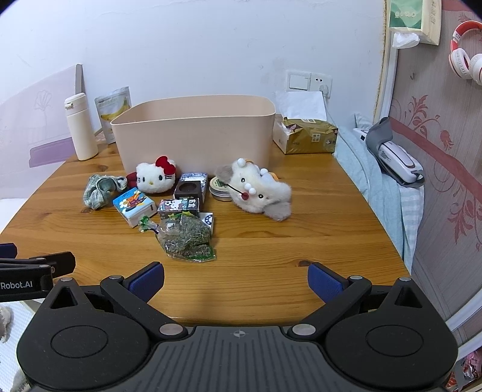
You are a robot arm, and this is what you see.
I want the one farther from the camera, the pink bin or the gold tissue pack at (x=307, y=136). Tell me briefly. The gold tissue pack is further.
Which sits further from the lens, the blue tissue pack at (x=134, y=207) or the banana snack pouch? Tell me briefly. The more distant is the banana snack pouch.
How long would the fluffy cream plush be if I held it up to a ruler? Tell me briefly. My estimate is 0.120 meters.
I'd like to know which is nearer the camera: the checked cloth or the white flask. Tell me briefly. Going with the checked cloth.
